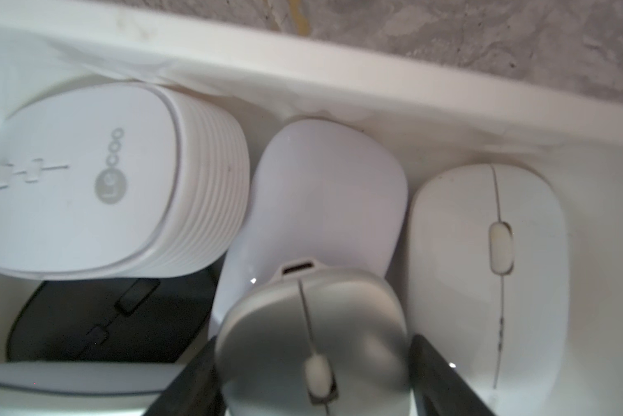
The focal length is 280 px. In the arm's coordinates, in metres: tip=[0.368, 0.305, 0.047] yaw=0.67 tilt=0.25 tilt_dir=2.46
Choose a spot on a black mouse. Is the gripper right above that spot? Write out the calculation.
Black mouse: pixel (111, 316)
Spot straight below the gripper: (322, 349)
Gap right in the image ~ -0.077 m
Gap up in the image ~ 0.007 m
Image right, in the arm's axes = (cos(yaw), sin(yaw)) = (cos(0.67), sin(0.67)) = (0.784, 0.621)
Image up, in the arm's axes = (-sin(yaw), cos(yaw)) = (-0.621, 0.784)
Move = gap right * image right + gap up * image up = -0.077 * (0.784, 0.621) + 0.007 * (-0.621, 0.784) = (-0.065, -0.042) m
Target = tip + move = (0.368, 0.305) + (-0.065, -0.042) = (0.303, 0.263) m
Length of the move = sqrt((-0.065)**2 + (-0.042)**2) = 0.077 m
Lined up (within 0.02 m)? 0.077 >= 0.02, so no
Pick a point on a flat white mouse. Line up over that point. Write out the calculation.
Flat white mouse: pixel (489, 247)
Spot straight below the gripper: (322, 349)
Gap right in the image ~ 0.055 m
Gap up in the image ~ 0.033 m
Image right, in the arm's axes = (cos(yaw), sin(yaw)) = (cos(0.67), sin(0.67)) = (0.784, 0.621)
Image up, in the arm's axes = (-sin(yaw), cos(yaw)) = (-0.621, 0.784)
Move = gap right * image right + gap up * image up = 0.055 * (0.784, 0.621) + 0.033 * (-0.621, 0.784) = (0.023, 0.060) m
Target = tip + move = (0.368, 0.305) + (0.023, 0.060) = (0.391, 0.365) m
Length of the move = sqrt(0.023**2 + 0.060**2) = 0.064 m
Lined up already (within 0.02 m)? 0.064 >= 0.02, so no
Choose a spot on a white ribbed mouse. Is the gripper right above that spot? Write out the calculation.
White ribbed mouse: pixel (83, 187)
Spot straight below the gripper: (322, 349)
Gap right in the image ~ -0.066 m
Gap up in the image ~ 0.055 m
Image right, in the arm's axes = (cos(yaw), sin(yaw)) = (cos(0.67), sin(0.67)) = (0.784, 0.621)
Image up, in the arm's axes = (-sin(yaw), cos(yaw)) = (-0.621, 0.784)
Move = gap right * image right + gap up * image up = -0.066 * (0.784, 0.621) + 0.055 * (-0.621, 0.784) = (-0.086, 0.002) m
Target = tip + move = (0.368, 0.305) + (-0.086, 0.002) = (0.282, 0.307) m
Length of the move = sqrt((-0.086)**2 + 0.002**2) = 0.086 m
Lined up (within 0.02 m)? 0.086 >= 0.02, so no
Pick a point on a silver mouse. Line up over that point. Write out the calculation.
Silver mouse: pixel (265, 325)
Spot straight below the gripper: (322, 349)
Gap right in the image ~ -0.013 m
Gap up in the image ~ 0.023 m
Image right, in the arm's axes = (cos(yaw), sin(yaw)) = (cos(0.67), sin(0.67)) = (0.784, 0.621)
Image up, in the arm's axes = (-sin(yaw), cos(yaw)) = (-0.621, 0.784)
Move = gap right * image right + gap up * image up = -0.013 * (0.784, 0.621) + 0.023 * (-0.621, 0.784) = (-0.024, 0.010) m
Target = tip + move = (0.368, 0.305) + (-0.024, 0.010) = (0.344, 0.315) m
Length of the move = sqrt((-0.024)**2 + 0.010**2) = 0.026 m
Lined up already (within 0.02 m)? 0.026 >= 0.02, so no
